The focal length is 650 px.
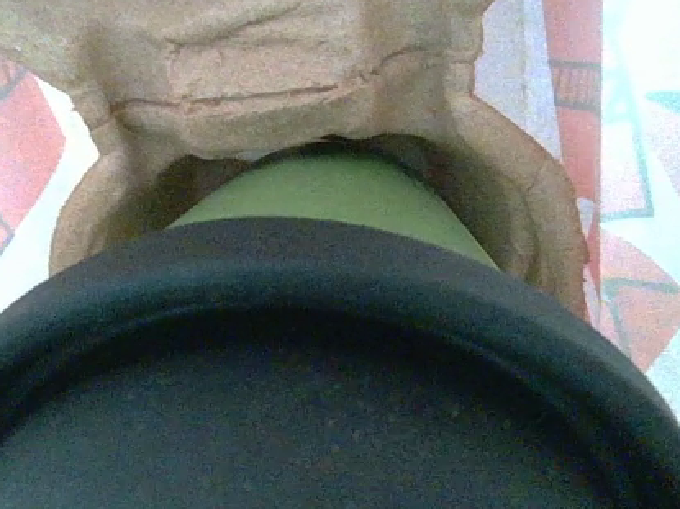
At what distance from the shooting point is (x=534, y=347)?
2.61 inches

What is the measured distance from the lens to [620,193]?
0.627 feet

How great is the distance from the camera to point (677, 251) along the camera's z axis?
0.198 meters

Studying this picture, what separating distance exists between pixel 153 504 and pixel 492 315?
0.037 metres

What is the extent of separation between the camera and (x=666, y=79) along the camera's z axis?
0.181 m

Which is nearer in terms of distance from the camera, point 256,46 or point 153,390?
point 153,390

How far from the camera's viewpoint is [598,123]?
184 millimetres

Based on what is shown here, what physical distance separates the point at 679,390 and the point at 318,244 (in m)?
0.188

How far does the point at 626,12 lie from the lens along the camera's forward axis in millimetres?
175

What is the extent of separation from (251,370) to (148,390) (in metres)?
0.010

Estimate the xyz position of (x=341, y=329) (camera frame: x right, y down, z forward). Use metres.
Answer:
(0.000, 0.008, 0.066)

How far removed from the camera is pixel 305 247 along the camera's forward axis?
0.220ft

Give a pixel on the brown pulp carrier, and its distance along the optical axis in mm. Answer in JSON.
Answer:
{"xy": [259, 46], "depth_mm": 133}

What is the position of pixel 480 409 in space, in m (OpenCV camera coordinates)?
(0.014, 0.016, 0.065)

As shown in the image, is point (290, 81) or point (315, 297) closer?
point (315, 297)

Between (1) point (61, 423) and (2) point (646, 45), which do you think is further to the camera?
(2) point (646, 45)

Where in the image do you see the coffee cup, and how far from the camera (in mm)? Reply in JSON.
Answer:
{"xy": [308, 372], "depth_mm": 62}

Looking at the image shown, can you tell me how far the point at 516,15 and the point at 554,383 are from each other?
131 mm

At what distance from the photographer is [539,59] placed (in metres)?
0.178
